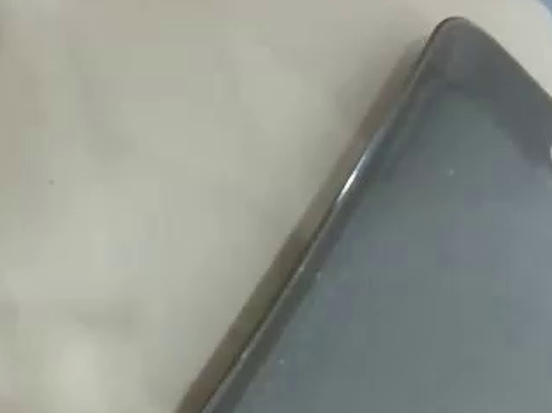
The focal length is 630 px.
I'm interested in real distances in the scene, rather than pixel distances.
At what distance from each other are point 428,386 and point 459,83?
14.0 cm

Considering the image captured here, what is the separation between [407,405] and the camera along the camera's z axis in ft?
0.822

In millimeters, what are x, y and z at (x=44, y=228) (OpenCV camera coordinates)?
(-96, 9, 249)

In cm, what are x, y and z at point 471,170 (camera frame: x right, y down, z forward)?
(9.0, -1.7, 28.2)

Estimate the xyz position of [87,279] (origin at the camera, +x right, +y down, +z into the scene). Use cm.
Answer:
(-7.7, 2.9, 24.8)

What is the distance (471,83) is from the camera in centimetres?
29.2

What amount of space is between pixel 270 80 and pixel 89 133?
84 millimetres

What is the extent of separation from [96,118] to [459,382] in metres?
0.194

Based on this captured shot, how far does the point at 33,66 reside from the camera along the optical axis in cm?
26.7

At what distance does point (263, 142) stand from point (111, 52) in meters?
0.081

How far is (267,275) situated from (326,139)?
66 mm

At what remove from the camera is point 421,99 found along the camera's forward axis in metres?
0.284

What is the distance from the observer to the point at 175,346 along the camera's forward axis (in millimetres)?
246

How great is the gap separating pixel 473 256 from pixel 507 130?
66 mm

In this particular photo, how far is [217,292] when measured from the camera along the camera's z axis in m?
0.254

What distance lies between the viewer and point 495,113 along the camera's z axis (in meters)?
0.291

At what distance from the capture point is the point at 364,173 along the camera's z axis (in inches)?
10.55

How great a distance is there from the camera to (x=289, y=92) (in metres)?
0.281
